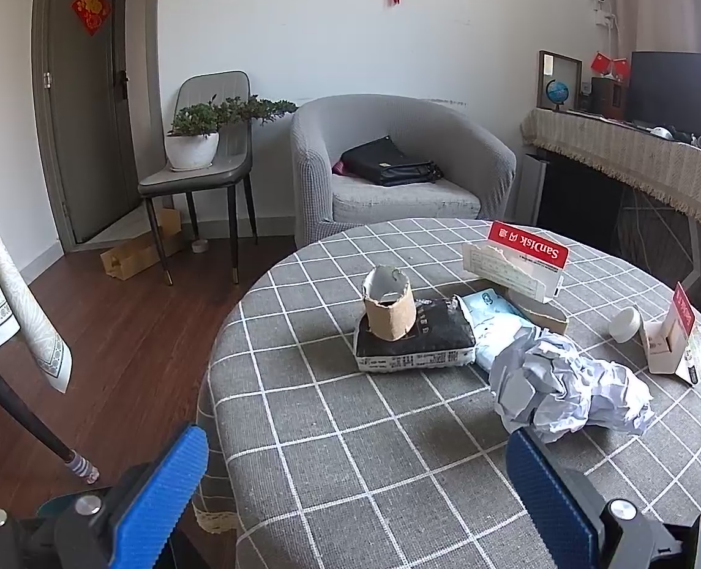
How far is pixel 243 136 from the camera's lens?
1.463 meters

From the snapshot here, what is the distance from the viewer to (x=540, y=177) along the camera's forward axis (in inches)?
55.80

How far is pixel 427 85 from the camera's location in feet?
4.921

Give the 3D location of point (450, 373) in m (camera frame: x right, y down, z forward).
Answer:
(0.063, 0.056, 0.228)

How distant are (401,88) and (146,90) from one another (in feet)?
6.400

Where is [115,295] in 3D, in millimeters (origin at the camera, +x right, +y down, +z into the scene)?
(-985, 25, 1359)

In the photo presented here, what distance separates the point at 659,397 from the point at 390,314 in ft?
0.689

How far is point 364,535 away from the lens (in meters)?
0.134

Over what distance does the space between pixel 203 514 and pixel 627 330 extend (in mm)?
403

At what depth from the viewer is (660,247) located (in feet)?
3.873

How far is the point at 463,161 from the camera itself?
1250 millimetres

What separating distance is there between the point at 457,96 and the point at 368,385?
65.43 inches

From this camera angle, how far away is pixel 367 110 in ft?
4.803

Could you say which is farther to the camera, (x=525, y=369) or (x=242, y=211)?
(x=242, y=211)

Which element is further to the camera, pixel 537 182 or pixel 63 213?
pixel 63 213

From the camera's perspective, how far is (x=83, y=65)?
5.468ft

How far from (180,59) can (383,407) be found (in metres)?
1.841

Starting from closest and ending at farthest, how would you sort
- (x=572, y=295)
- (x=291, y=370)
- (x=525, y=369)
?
(x=525, y=369) → (x=291, y=370) → (x=572, y=295)

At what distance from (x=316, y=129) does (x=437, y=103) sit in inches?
25.14

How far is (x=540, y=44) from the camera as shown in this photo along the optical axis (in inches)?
53.19

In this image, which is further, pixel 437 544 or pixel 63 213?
pixel 63 213

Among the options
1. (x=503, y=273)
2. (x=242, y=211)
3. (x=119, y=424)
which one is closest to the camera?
(x=503, y=273)

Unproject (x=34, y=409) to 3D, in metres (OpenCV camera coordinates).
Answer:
(-0.963, 0.345, 0.791)
